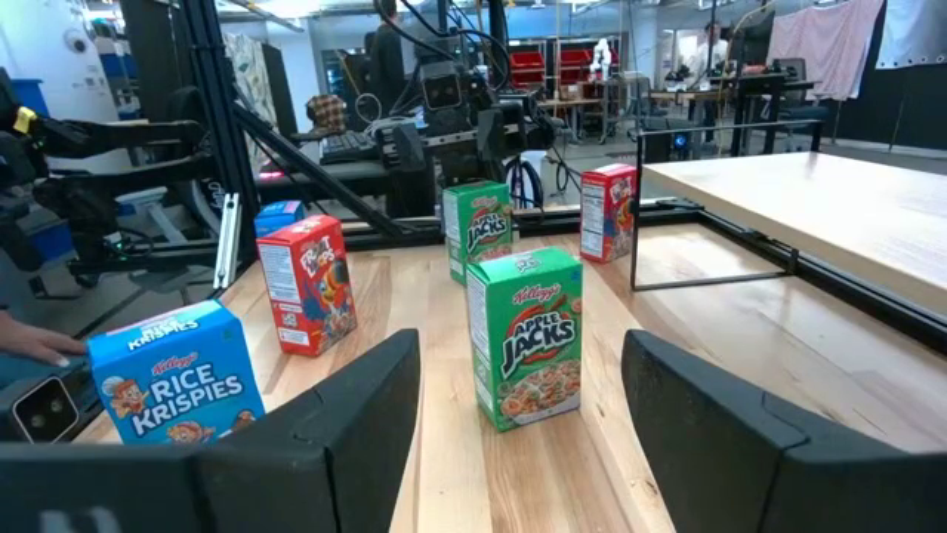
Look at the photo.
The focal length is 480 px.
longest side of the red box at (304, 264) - 12 cm
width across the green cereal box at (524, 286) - 8 cm
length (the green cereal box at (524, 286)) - 13 cm
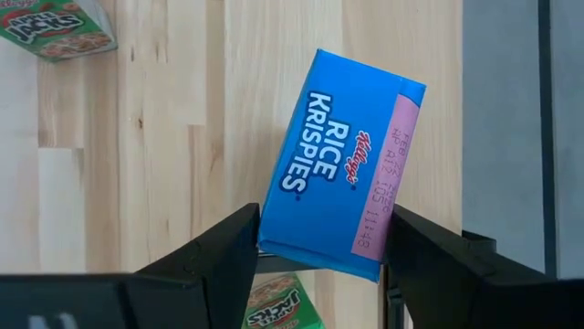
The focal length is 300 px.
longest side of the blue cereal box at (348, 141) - 7 cm
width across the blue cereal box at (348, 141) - 4 cm
